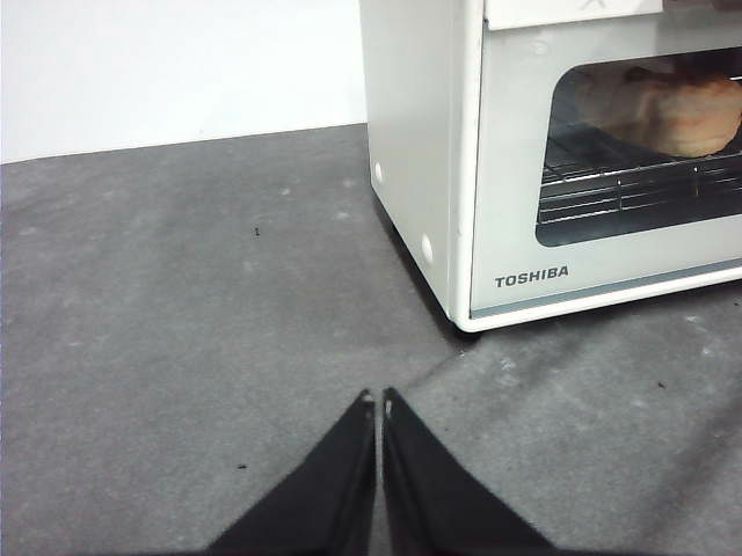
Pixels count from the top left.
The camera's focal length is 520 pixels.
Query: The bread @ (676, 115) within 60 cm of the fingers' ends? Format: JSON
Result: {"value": true}
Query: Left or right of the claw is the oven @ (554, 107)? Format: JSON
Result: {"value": "right"}
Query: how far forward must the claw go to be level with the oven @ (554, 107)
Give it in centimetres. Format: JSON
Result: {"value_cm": 12.4}
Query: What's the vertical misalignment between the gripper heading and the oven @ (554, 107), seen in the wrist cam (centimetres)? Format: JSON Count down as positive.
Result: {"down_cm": -6.1}
